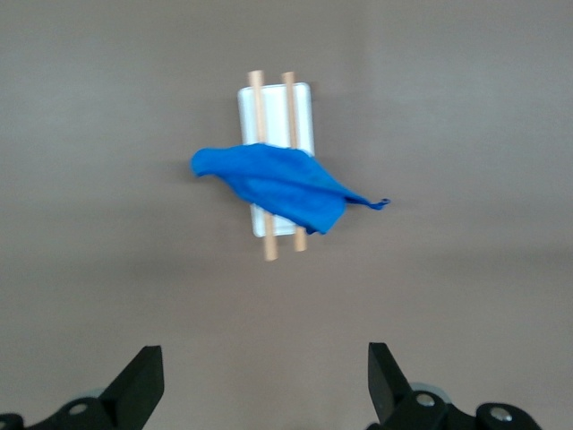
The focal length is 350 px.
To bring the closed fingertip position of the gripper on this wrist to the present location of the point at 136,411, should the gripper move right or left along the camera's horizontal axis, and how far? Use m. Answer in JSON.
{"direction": "left", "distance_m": 0.045}

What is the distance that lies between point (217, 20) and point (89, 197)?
35.0 cm

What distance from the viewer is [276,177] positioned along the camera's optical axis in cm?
41.8

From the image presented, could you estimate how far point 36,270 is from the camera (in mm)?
597

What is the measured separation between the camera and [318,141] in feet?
1.836

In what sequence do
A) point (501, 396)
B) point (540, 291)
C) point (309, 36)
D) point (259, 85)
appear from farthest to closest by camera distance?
point (501, 396)
point (540, 291)
point (309, 36)
point (259, 85)

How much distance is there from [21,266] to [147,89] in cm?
37.8

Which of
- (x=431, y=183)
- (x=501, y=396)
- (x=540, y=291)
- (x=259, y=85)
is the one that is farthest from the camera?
(x=501, y=396)

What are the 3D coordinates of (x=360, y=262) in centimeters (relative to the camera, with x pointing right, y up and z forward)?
(12.3, -7.6, 60.2)

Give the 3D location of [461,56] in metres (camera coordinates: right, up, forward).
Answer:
(0.268, 0.252, 0.535)

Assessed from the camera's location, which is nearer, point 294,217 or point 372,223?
point 294,217

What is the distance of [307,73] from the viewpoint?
0.539 metres

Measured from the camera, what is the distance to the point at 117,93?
21.32 inches

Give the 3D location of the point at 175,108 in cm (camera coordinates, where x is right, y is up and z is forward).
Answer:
(-18.1, 17.4, 54.7)

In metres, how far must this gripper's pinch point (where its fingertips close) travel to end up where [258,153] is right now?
0.294

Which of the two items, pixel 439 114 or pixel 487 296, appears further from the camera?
pixel 487 296

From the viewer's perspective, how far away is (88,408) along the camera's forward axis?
103 mm

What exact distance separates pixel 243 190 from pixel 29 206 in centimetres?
40.1

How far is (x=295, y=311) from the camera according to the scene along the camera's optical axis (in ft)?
2.031

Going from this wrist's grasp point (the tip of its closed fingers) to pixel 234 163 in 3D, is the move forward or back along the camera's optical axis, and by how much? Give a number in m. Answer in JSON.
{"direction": "forward", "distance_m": 0.252}

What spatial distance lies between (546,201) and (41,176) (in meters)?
0.845

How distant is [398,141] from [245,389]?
52.4cm

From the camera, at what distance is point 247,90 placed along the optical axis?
53.9 centimetres

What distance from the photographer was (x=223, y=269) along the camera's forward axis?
0.601 m

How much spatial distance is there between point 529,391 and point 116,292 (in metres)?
0.789

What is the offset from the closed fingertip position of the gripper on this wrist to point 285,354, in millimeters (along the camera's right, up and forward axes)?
(3, -186, 472)

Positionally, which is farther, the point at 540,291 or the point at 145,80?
the point at 540,291
